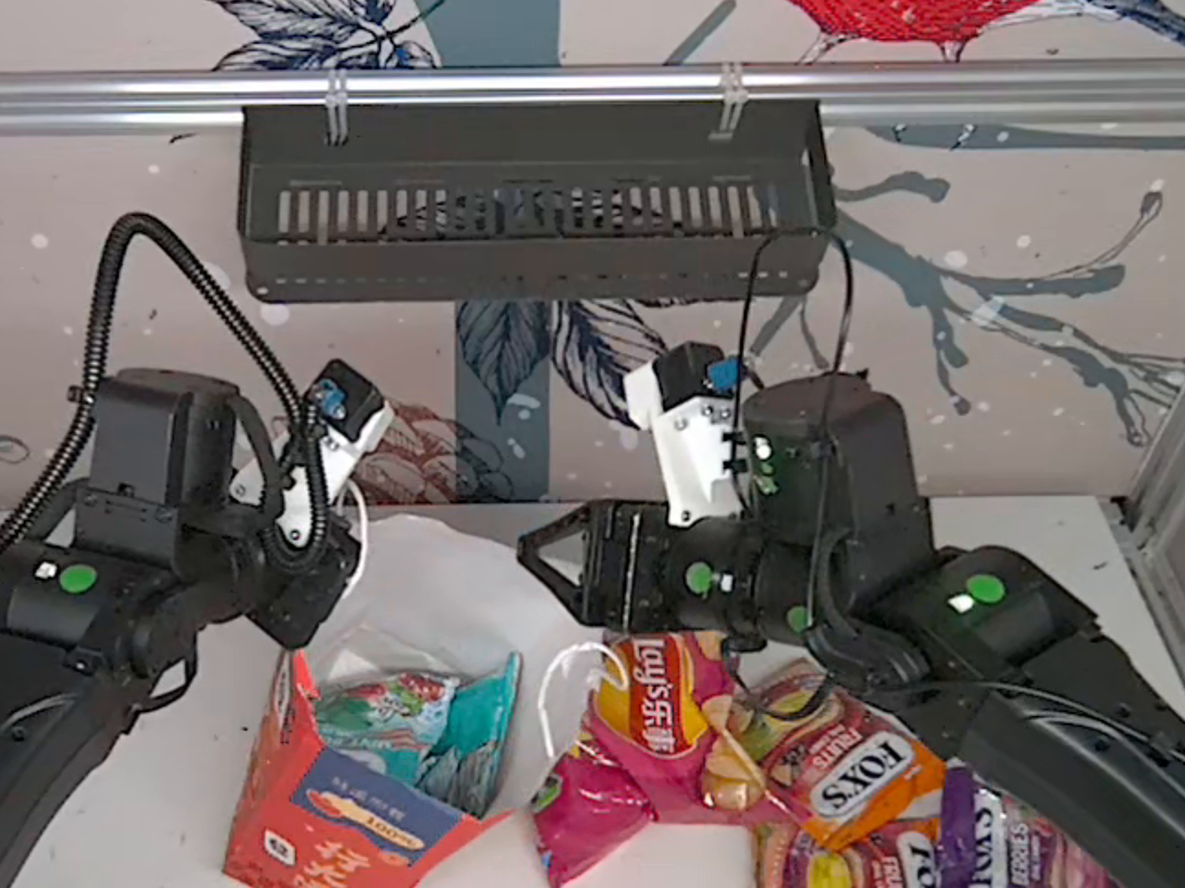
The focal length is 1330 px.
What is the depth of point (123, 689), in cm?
56.0
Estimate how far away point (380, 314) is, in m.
1.129
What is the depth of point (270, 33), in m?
0.943
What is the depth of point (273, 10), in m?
0.930
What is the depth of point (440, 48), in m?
0.954
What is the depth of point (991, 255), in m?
1.078
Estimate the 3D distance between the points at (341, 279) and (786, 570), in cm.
44.5
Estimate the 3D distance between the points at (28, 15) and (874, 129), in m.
0.617
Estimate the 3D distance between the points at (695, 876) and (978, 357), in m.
0.531
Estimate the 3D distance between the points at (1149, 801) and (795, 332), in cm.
72.2
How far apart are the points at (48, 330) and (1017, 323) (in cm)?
81.7
